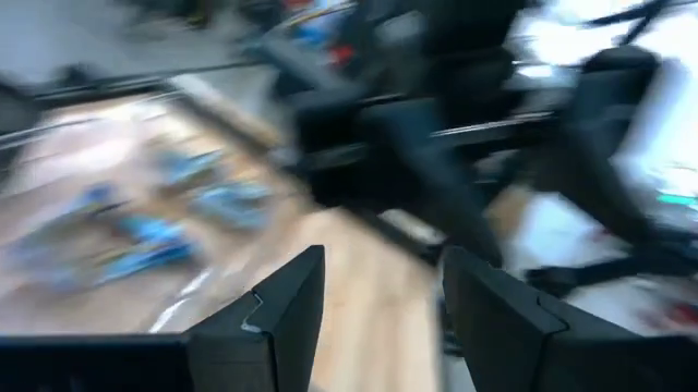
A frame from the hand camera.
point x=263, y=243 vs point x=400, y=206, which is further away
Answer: point x=263, y=243
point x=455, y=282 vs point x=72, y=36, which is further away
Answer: point x=72, y=36
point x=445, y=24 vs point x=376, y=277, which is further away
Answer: point x=376, y=277
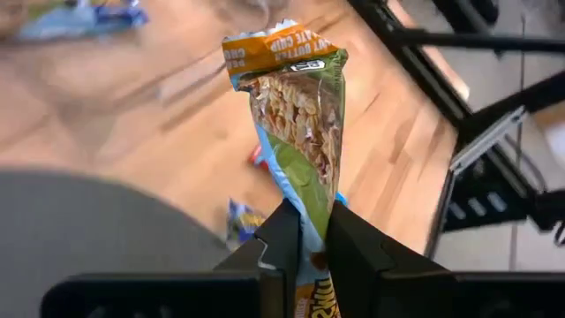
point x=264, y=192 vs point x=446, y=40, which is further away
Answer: point x=446, y=40
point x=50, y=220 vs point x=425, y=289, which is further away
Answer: point x=50, y=220
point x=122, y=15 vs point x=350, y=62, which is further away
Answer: point x=350, y=62
